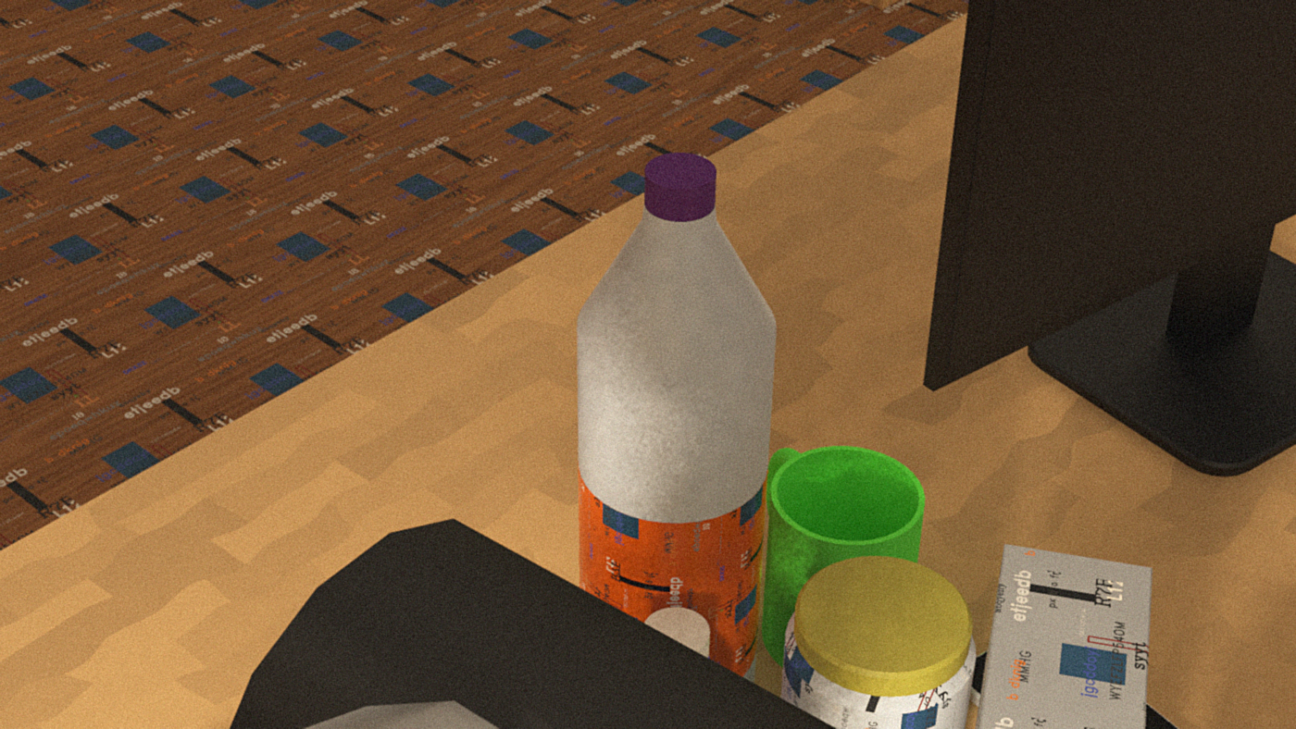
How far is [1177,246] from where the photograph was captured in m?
1.14

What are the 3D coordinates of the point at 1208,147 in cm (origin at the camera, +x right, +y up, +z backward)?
(31.6, 12.2, -110.6)

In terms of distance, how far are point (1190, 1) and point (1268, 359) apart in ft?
0.97

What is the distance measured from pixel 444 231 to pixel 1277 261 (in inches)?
59.42

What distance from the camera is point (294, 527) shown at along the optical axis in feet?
3.63

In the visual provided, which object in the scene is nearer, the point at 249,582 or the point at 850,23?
the point at 249,582

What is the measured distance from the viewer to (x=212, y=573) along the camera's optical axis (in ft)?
3.52

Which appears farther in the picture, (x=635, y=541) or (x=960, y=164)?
(x=960, y=164)

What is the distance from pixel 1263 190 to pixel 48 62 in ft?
7.54

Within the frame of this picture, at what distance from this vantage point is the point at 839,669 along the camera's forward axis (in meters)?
0.86

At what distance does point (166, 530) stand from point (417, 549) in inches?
27.04

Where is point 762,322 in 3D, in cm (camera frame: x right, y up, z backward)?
(5.0, 1.8, -85.1)

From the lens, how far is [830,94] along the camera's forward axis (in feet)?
5.00

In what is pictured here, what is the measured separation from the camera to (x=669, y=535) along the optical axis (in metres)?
0.88

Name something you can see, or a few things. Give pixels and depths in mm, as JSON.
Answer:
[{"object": "jar", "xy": [880, 647], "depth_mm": 867}]

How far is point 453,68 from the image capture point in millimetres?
3033

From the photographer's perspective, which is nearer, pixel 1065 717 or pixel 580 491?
pixel 1065 717

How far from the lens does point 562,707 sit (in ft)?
1.36
